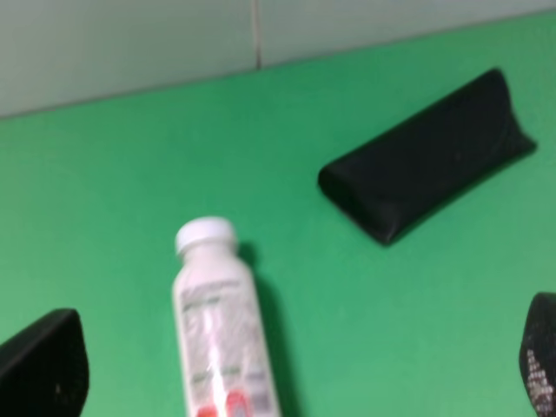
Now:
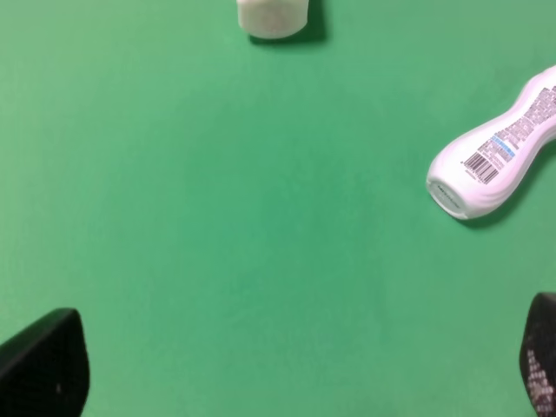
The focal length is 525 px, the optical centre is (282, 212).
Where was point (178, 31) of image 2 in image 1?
out of view
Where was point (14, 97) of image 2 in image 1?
out of view
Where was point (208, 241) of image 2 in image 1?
out of view
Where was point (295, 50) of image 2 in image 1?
out of view
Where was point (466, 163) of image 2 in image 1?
out of view
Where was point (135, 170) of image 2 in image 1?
out of view
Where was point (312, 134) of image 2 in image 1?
out of view
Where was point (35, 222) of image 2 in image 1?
out of view
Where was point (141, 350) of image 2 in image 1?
out of view
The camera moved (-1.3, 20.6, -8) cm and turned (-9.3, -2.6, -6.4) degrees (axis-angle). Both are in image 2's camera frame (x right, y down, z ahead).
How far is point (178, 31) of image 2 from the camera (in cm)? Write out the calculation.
In image 1: out of view, so can't triangulate
Estimated depth ≈ 39.1 cm
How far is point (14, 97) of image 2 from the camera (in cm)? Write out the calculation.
In image 1: out of view, so can't triangulate
Estimated depth ≈ 37.9 cm
